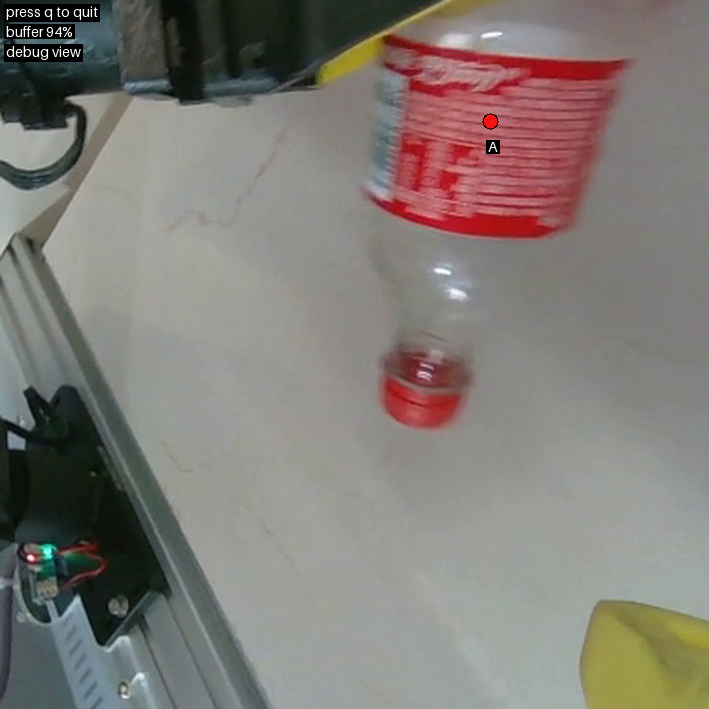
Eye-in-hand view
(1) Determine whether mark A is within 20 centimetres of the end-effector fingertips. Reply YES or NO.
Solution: YES
